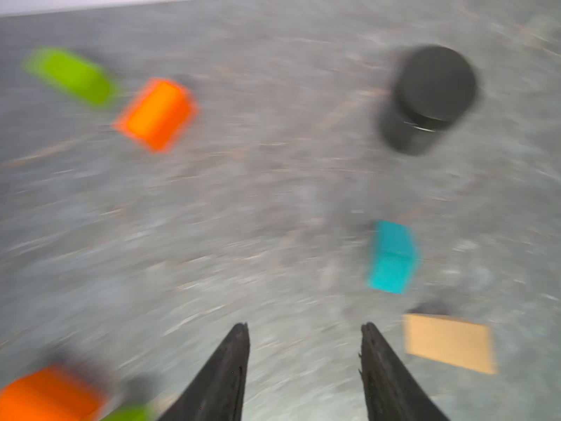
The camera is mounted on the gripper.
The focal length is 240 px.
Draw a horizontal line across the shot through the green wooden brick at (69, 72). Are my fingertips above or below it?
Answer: below
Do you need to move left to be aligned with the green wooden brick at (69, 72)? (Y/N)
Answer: Y
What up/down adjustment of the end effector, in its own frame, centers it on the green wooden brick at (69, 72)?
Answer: 94 mm up
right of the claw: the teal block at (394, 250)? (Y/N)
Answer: Y
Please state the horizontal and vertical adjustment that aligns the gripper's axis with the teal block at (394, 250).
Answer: 76 mm right; 29 mm down
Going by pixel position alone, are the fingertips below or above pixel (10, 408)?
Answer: above
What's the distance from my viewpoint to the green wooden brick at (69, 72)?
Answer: 238 mm
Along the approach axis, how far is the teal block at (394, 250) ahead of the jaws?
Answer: 95 mm
